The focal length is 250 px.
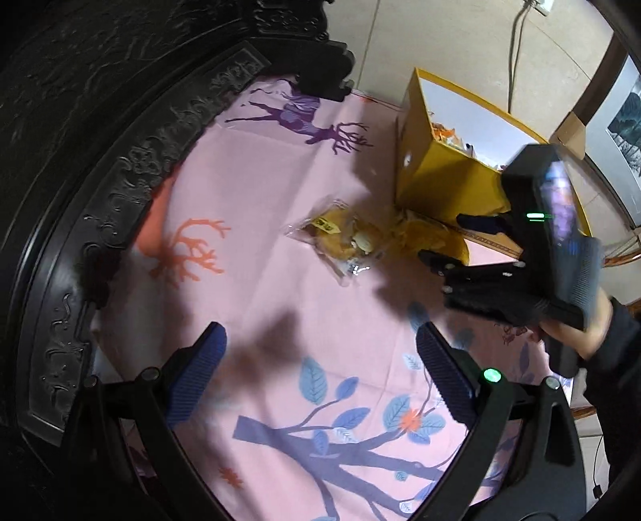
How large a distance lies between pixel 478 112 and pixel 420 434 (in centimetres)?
48.4

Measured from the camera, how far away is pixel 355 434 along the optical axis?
0.185 meters

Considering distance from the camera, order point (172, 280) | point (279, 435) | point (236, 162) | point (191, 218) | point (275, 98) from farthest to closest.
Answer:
point (275, 98) > point (236, 162) > point (191, 218) > point (172, 280) > point (279, 435)

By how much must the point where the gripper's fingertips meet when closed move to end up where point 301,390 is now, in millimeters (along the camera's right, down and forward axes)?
(-17, 89, 69)

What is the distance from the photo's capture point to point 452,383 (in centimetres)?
7.3

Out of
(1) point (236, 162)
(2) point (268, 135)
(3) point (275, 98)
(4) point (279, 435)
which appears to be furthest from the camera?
(3) point (275, 98)

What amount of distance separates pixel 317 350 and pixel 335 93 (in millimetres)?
426

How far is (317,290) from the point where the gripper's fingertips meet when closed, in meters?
0.113

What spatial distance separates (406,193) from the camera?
0.258m

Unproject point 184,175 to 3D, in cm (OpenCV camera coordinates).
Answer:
(-16.8, -9.9, 26.2)

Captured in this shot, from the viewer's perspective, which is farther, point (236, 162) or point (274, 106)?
point (274, 106)

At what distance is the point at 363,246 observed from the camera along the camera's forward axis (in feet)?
0.789

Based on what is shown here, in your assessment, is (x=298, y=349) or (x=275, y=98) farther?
(x=275, y=98)

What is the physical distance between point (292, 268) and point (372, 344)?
11.1 centimetres

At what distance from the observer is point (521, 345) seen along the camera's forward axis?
0.781 ft

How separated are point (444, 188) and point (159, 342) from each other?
1.092ft

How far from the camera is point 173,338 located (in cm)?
19.6

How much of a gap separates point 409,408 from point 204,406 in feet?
0.649

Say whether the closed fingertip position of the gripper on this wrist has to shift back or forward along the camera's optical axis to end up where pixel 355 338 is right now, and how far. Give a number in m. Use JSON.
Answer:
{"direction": "forward", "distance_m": 0.096}

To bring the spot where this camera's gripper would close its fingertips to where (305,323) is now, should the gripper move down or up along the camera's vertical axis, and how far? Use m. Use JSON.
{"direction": "down", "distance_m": 0.030}

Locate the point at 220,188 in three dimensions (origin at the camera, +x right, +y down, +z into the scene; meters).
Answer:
(-0.122, -0.082, 0.280)

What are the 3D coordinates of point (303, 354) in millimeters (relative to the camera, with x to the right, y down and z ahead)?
(-15, 92, 214)

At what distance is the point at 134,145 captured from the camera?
0.589 ft

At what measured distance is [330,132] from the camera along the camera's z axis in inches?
13.65

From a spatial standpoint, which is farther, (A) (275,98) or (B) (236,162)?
(A) (275,98)

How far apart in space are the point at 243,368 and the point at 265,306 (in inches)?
2.52

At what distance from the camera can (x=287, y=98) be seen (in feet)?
1.251
